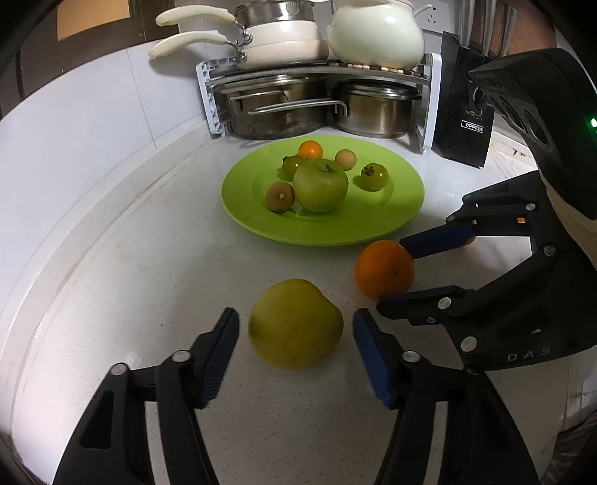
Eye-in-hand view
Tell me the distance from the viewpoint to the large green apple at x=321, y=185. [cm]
18.0 centimeters

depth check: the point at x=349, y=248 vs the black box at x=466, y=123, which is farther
The black box at x=466, y=123

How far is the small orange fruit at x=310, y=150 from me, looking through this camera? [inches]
10.2 inches

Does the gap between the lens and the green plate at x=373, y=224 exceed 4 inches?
Yep

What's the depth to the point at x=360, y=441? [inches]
3.6 inches

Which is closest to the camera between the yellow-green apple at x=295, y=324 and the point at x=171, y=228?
The yellow-green apple at x=295, y=324

